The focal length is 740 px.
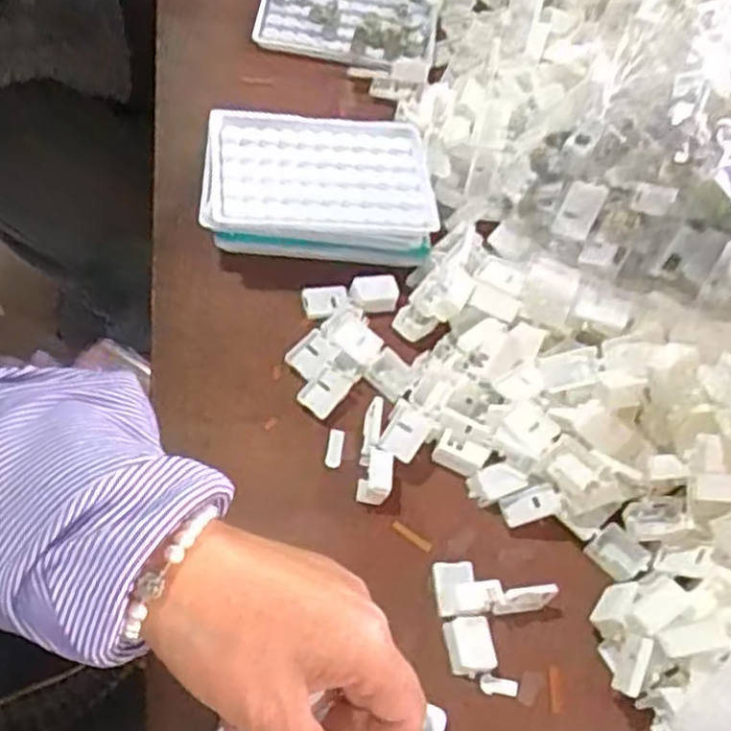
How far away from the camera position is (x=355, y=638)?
0.256 m

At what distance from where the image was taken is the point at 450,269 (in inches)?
18.39

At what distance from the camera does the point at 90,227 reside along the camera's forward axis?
77.8 cm

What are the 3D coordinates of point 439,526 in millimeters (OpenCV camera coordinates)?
(37, 85, 394)

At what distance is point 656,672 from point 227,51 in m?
0.494

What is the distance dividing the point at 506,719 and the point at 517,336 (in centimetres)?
19.8

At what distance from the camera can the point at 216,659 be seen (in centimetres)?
23.9

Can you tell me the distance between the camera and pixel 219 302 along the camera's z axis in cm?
44.5

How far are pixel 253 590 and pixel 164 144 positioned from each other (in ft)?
1.185

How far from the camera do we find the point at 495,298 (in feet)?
1.460

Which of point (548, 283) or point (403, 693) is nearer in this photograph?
point (403, 693)

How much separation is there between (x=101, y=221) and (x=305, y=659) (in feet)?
2.108

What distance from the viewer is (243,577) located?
0.822ft

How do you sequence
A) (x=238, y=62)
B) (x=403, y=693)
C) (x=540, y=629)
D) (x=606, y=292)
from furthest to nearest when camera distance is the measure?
1. (x=238, y=62)
2. (x=606, y=292)
3. (x=540, y=629)
4. (x=403, y=693)

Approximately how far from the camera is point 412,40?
24.33 inches

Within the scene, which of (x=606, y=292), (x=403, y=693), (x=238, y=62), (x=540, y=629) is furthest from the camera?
(x=238, y=62)

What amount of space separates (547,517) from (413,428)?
81 mm

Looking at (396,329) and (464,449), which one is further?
(396,329)

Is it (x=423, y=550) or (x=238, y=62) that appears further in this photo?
(x=238, y=62)

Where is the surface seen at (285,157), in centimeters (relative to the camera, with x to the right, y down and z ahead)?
(-5.2, -12.0, 47.1)

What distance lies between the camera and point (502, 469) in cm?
41.1

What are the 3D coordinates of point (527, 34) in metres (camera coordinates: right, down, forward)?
(0.102, -0.220, 0.598)

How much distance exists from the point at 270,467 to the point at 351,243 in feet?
0.484
